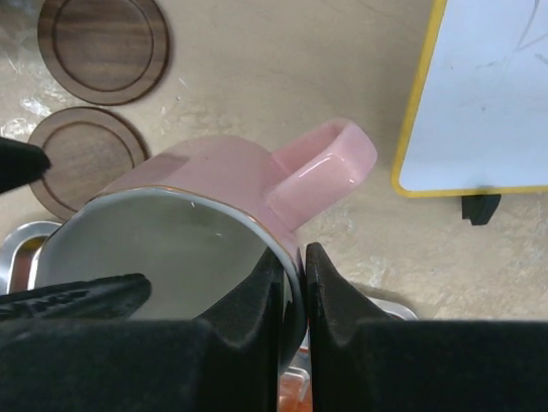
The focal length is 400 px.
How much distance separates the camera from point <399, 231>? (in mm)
329 millimetres
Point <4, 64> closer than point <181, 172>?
no
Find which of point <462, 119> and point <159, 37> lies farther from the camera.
point <159, 37>
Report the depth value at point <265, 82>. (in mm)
303 millimetres
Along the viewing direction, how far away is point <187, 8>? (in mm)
292 millimetres
